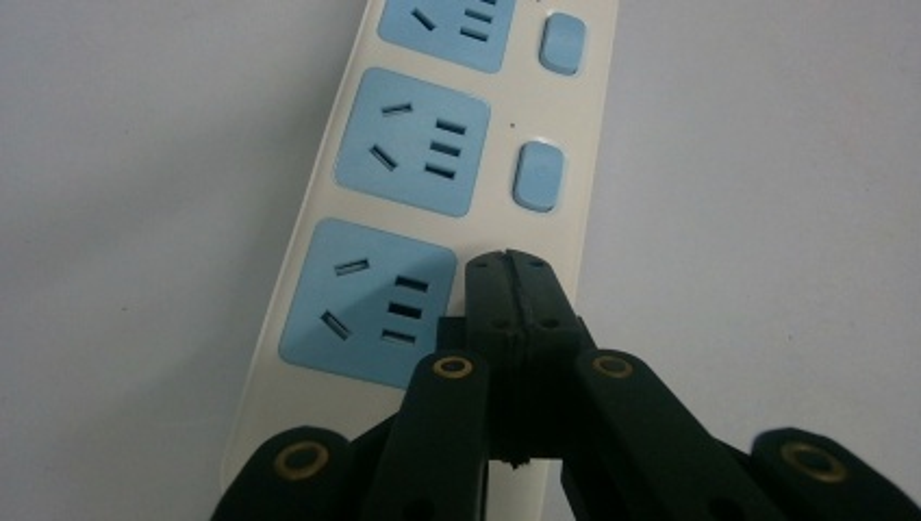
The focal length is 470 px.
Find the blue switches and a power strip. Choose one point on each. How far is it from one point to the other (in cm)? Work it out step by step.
Blue switches: at (541, 172), depth: about 12.3 cm
Power strip: at (402, 163), depth: about 11.9 cm
Difference in the image plane: about 3.6 cm
Depth difference = 12.3 - 11.9 = 0.4 cm
Straight-line distance = sqrt(difference in the image plane^2 + depth difference^2) = sqrt(3.6^2 + 0.4^2) = 3.6 cm
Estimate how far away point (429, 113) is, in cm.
12.3
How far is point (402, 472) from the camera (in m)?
0.052
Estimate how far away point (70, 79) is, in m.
0.137
